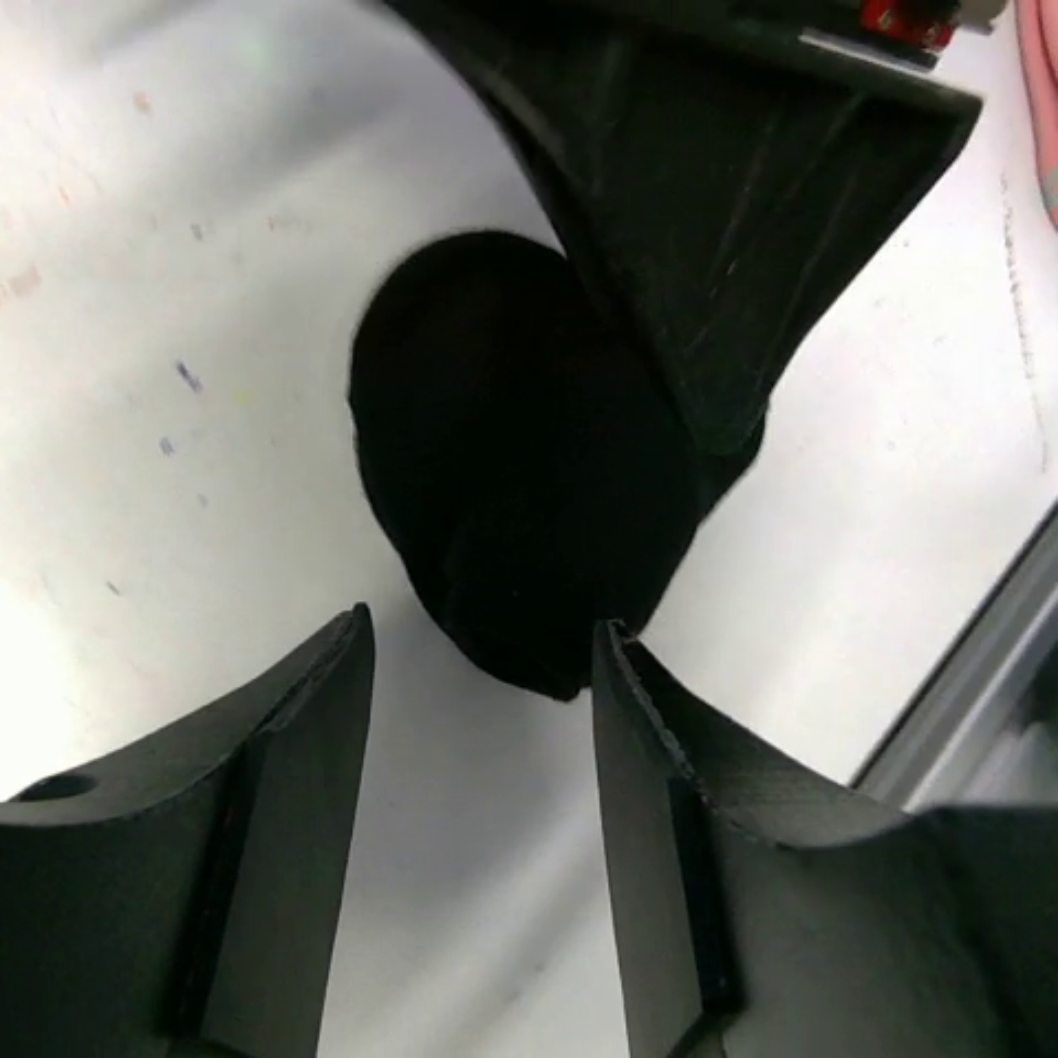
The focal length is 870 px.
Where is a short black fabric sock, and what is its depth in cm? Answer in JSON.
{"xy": [543, 490], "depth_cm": 18.5}
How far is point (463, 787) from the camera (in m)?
0.190
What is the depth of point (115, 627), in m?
0.172
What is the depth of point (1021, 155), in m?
0.286
